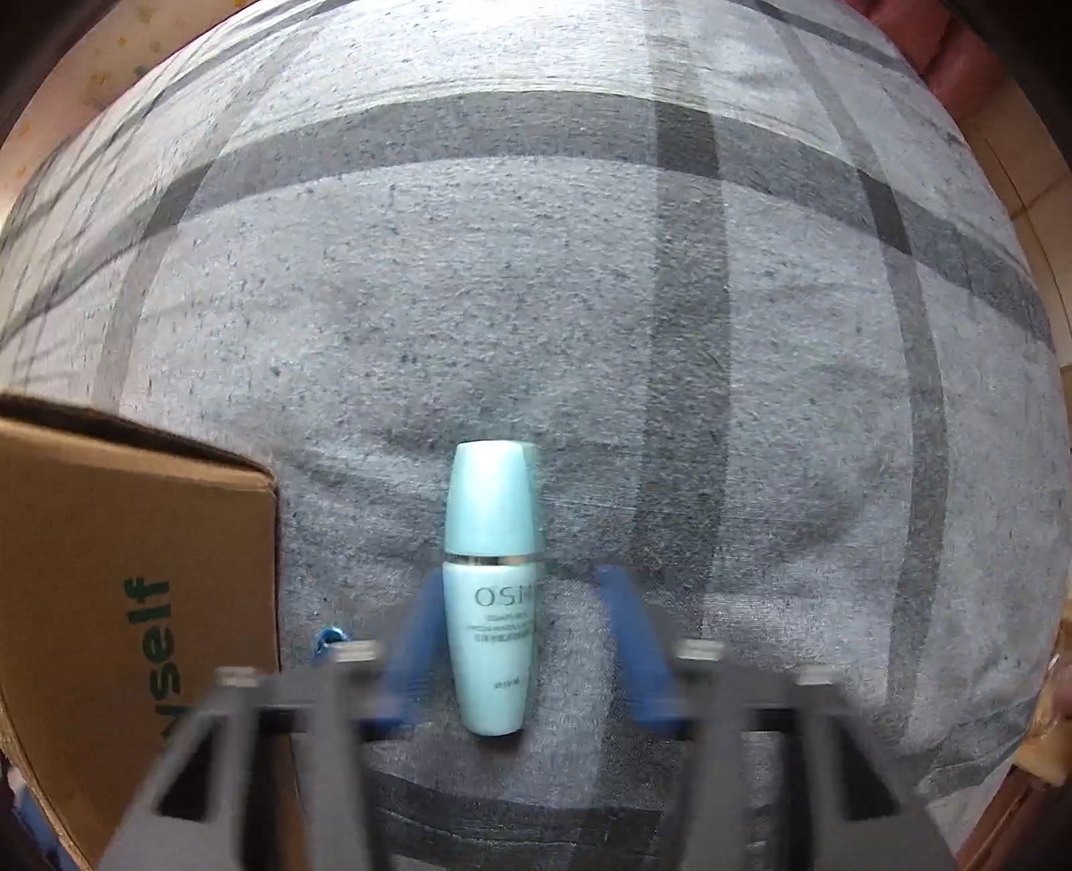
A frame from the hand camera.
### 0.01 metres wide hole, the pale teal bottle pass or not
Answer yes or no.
no

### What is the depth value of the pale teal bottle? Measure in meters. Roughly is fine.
0.10

